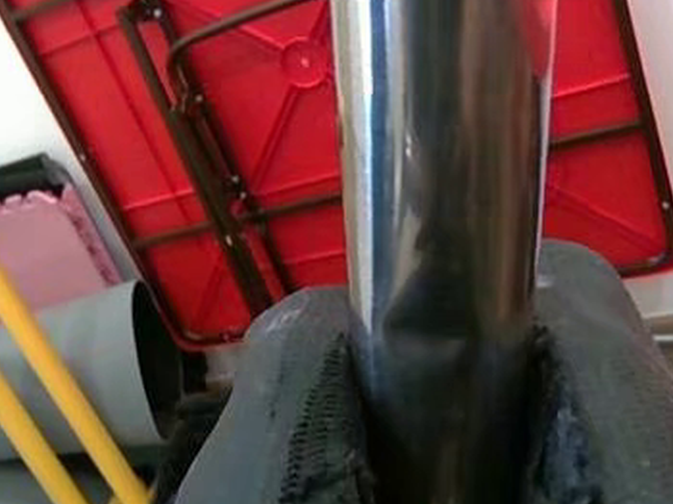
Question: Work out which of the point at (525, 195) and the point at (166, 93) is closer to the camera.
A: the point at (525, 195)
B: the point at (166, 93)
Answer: A

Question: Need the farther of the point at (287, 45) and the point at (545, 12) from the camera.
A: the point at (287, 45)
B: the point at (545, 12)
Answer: A

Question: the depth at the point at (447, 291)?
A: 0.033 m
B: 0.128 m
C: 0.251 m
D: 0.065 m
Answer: D

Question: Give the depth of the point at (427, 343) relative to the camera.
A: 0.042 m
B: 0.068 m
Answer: B

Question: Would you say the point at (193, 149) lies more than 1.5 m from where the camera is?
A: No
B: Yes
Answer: A

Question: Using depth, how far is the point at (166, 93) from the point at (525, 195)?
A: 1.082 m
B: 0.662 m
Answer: A

